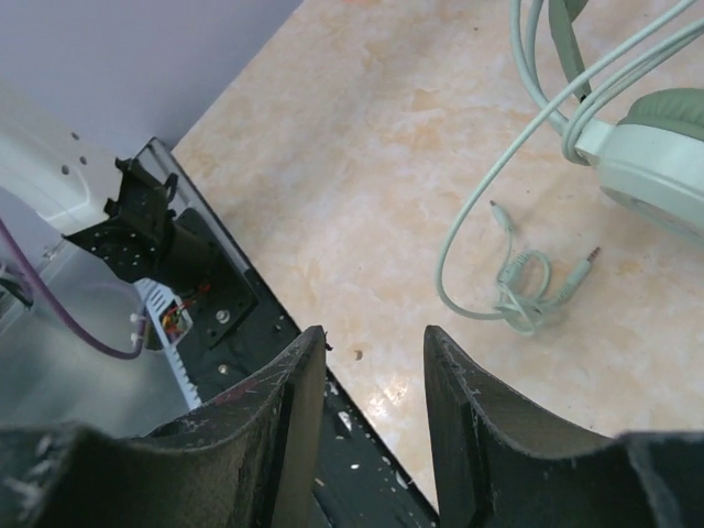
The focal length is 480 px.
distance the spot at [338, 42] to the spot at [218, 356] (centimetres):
40
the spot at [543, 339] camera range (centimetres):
32
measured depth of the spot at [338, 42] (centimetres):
60
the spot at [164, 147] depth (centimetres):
73
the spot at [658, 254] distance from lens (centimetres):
30
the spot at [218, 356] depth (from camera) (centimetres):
47
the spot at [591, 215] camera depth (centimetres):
34
